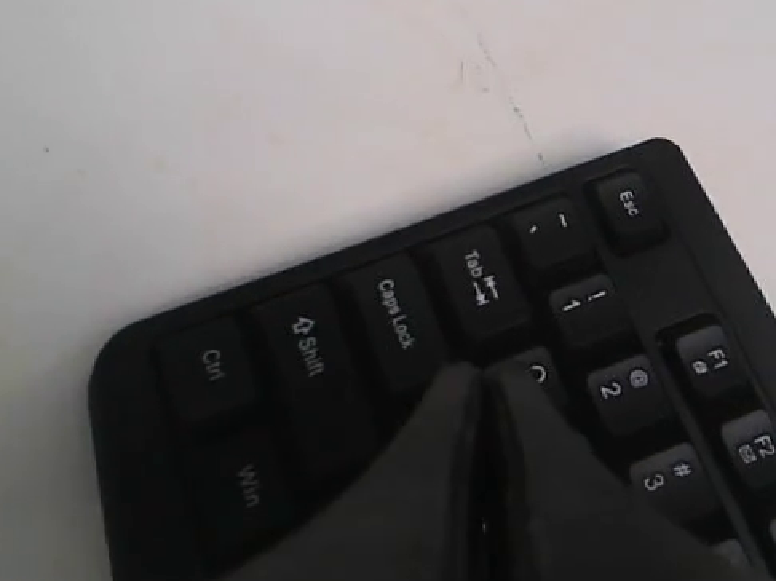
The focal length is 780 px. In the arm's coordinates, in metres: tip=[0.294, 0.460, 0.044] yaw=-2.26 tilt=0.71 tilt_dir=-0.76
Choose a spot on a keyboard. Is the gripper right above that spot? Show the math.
Keyboard: at (243, 401)
Spot straight below the gripper: (456, 480)
Offset right in the picture ≈ -0.043 m
Offset up in the picture ≈ 0.013 m
Picture right, in the arm's axes = (cos(yaw), sin(yaw)) = (cos(-2.26), sin(-2.26)) = (-0.636, -0.772)
Picture up, in the arm's axes = (-sin(yaw), cos(yaw)) = (0.772, -0.636)
Move = offset right × picture right + offset up × picture up = -0.043 × (-0.636, -0.772) + 0.013 × (0.772, -0.636) = (0.037, 0.025) m
Target = tip + move = (0.294, 0.460) + (0.037, 0.025) = (0.331, 0.485) m
Length of the move = √(0.037² + 0.025²) = 0.045 m
Lined up (within 0.02 m)? 0.045 ≥ 0.02, so no
